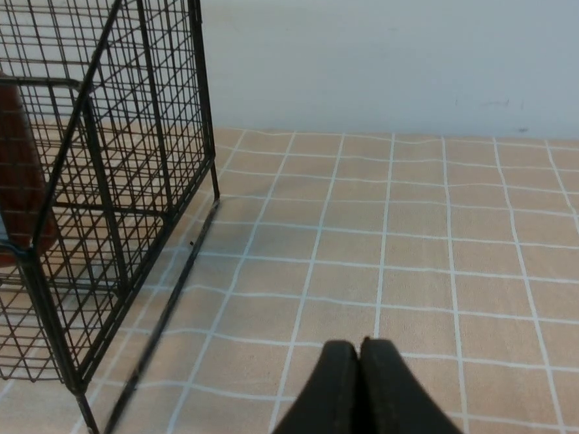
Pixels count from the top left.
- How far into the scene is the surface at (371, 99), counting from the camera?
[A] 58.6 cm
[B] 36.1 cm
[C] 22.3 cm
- A
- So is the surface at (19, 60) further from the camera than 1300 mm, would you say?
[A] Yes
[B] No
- B
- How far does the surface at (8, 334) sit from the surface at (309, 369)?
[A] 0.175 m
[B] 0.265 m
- A
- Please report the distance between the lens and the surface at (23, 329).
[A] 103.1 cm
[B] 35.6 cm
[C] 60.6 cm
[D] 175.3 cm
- B
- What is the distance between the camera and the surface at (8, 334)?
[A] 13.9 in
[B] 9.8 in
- A
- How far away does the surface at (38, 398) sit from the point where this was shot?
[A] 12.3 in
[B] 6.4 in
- A
